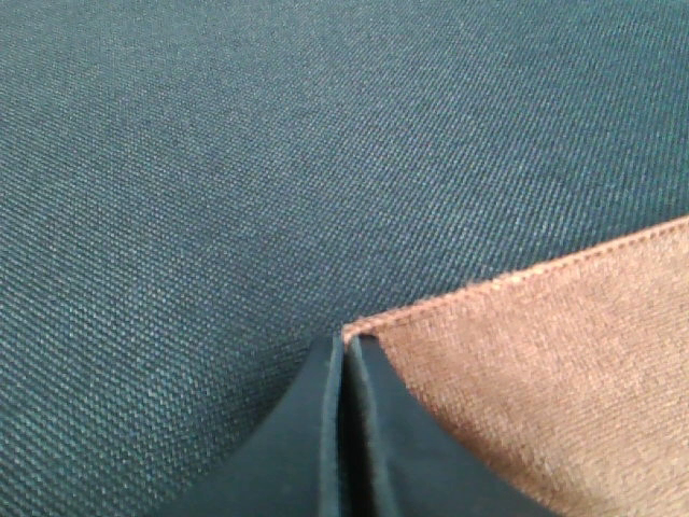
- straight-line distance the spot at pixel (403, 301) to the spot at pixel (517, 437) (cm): 3.9
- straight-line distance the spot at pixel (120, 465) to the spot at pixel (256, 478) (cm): 6.4
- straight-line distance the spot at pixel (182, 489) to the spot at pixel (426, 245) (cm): 8.0
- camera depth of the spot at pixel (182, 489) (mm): 111
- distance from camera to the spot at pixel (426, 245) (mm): 139
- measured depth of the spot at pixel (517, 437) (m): 0.109
